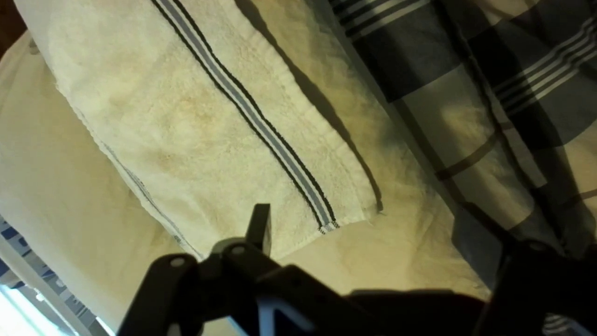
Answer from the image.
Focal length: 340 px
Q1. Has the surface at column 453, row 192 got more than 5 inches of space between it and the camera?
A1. Yes

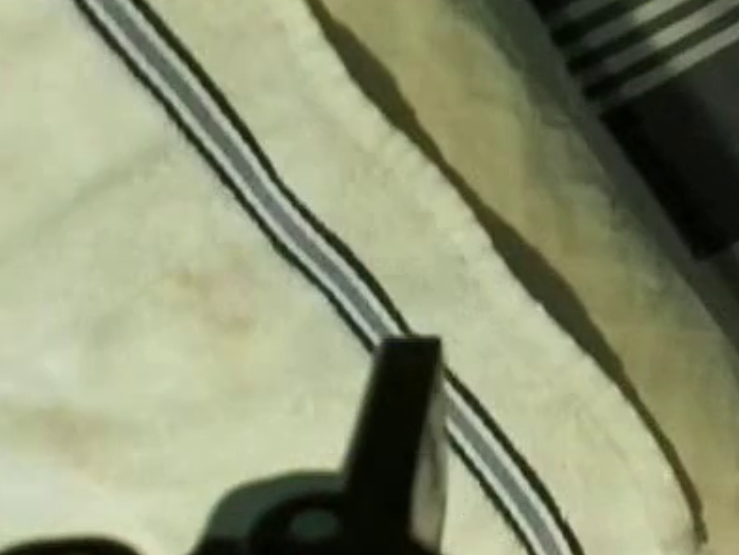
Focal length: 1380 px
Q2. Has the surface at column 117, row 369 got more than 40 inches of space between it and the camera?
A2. No

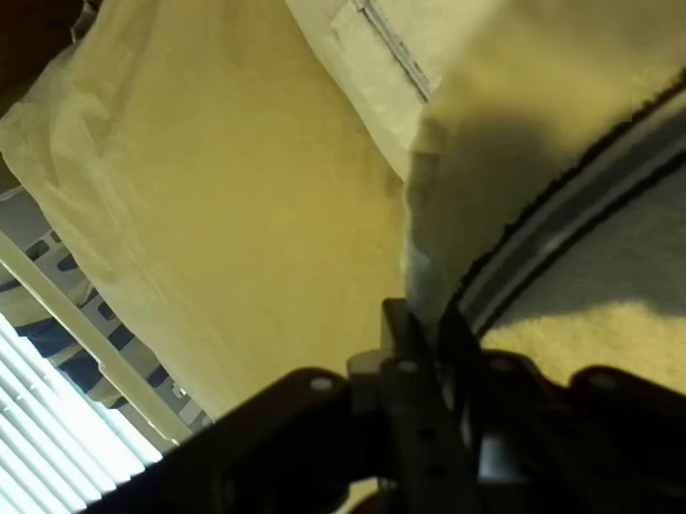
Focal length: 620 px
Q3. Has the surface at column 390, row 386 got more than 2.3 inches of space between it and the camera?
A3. Yes

